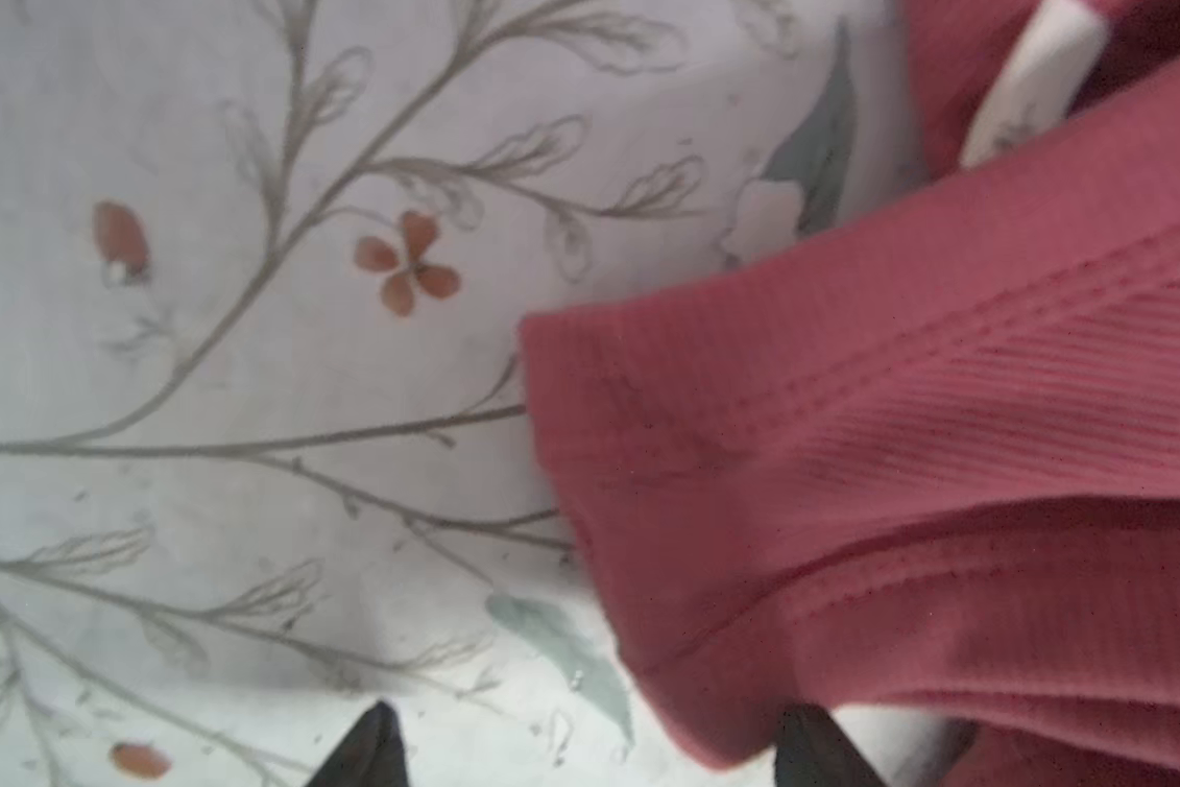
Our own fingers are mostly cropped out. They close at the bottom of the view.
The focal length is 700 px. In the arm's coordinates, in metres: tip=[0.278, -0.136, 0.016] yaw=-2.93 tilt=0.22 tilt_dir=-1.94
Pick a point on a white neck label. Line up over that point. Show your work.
White neck label: at (1028, 74)
Where the gripper would land: (582, 668)
Error right in the image ≈ 0.052 m
Error up in the image ≈ 0.081 m
Image right, in the arm's axes = (cos(yaw), sin(yaw)) = (cos(-2.93), sin(-2.93)) = (-0.978, -0.210)
Image up, in the arm's axes = (-sin(yaw), cos(yaw)) = (0.210, -0.978)
Move = error right * image right + error up * image up = 0.052 * (-0.978, -0.210) + 0.081 * (0.210, -0.978) = (-0.034, -0.090) m
Goal = tip + move = (0.278, -0.136) + (-0.034, -0.090) = (0.244, -0.226) m
Length of the move = sqrt((-0.034)^2 + (-0.090)^2) = 0.096 m
Lined up to begin with (within 0.02 m)? 0.096 >= 0.02, so no
